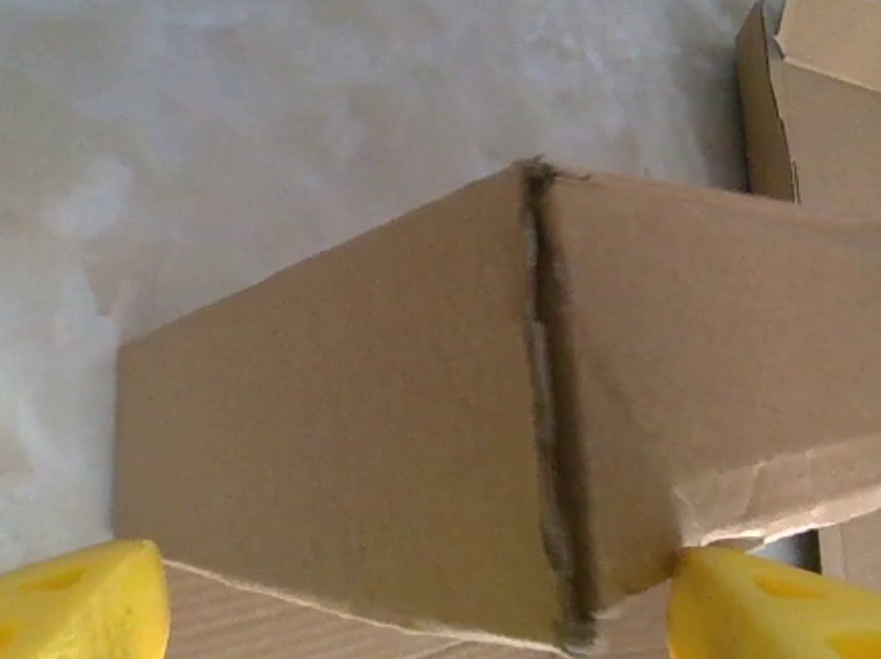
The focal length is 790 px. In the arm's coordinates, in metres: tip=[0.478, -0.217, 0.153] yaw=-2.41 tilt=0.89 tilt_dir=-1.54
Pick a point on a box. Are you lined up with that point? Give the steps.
Box: pixel (471, 420)
Spot straight below the gripper: (417, 584)
Offset right in the image ≈ 0.004 m
Offset up in the image ≈ 0.019 m
Image right, in the arm's axes = (cos(yaw), sin(yaw)) = (cos(-2.41), sin(-2.41)) = (-0.744, -0.668)
Image up, in the arm's axes = (-sin(yaw), cos(yaw)) = (0.668, -0.744)
Move = offset right * image right + offset up * image up = 0.004 * (-0.744, -0.668) + 0.019 * (0.668, -0.744) = (0.010, -0.017) m
Target = tip + move = (0.478, -0.217) + (0.010, -0.017) = (0.488, -0.234) m
Distance to move = sqrt(0.010^2 + (-0.017)^2) = 0.01972 m
Lined up (within 0.02 m)? 0.01972 < 0.02, so yes
